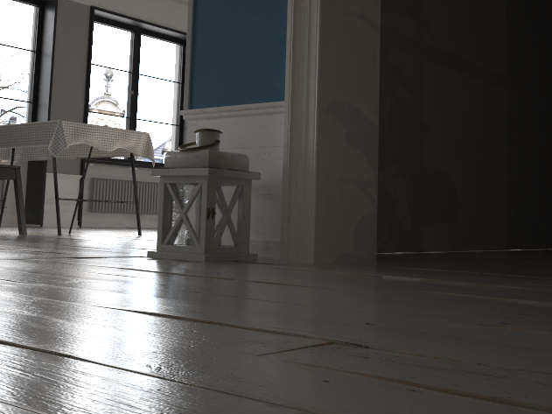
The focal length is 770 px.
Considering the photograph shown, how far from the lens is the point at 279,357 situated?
88 centimetres

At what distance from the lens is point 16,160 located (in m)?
6.98

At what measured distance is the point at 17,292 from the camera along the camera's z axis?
1482mm

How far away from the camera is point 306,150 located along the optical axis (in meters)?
2.80

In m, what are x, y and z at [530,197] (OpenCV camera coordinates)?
(1.82, -0.07, 5.54)

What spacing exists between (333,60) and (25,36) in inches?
1726

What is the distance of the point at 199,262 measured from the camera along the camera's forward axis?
8.82ft

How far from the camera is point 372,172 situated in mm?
3065

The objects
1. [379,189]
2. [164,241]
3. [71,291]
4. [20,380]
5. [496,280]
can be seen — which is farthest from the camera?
[379,189]

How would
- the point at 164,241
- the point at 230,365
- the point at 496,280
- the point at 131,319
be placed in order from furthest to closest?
the point at 164,241, the point at 496,280, the point at 131,319, the point at 230,365

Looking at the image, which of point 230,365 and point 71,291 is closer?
point 230,365

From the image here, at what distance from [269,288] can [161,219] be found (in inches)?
45.1

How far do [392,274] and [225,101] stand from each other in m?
1.15

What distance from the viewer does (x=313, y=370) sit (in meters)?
0.81

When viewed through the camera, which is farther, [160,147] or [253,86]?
[160,147]

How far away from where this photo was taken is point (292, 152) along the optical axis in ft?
9.27

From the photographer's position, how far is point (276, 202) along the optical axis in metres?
2.92

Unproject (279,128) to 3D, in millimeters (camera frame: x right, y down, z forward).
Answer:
(13, -298, 2919)

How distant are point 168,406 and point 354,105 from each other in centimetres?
242

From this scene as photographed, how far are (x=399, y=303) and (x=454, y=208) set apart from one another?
3.18 meters

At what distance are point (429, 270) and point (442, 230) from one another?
1915 millimetres

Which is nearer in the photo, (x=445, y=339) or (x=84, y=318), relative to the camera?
(x=445, y=339)

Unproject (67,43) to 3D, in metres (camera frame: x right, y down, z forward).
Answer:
(-2.41, -1.89, 8.84)
